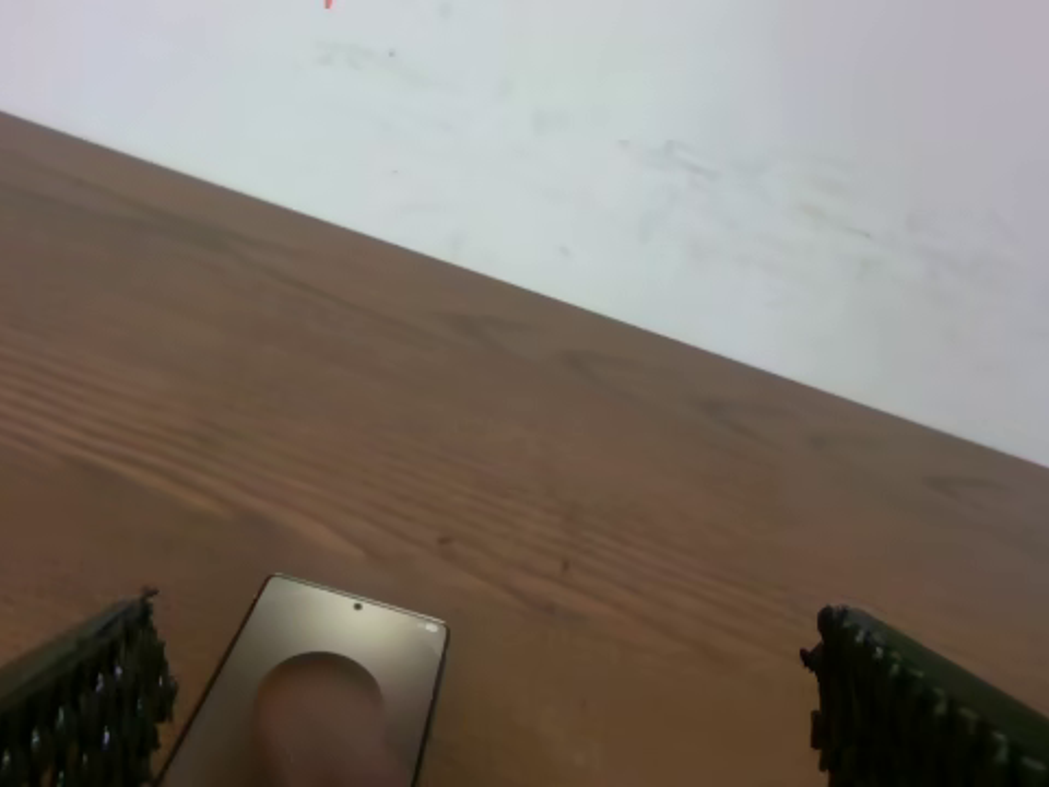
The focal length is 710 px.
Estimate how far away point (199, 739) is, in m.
0.224
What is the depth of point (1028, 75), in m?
0.507
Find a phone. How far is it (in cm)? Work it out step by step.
Location: (315, 709)
Edge pixels: (213, 677), (427, 731)
Apparent span = √((427 − 213)² + (731 − 677)²) = 221 px
True span ≈ 7.6 cm
Depth = focal length × true span ÷ apparent span = 710 × 7.6 ÷ 221 = 24.4 cm
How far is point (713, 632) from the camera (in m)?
0.345
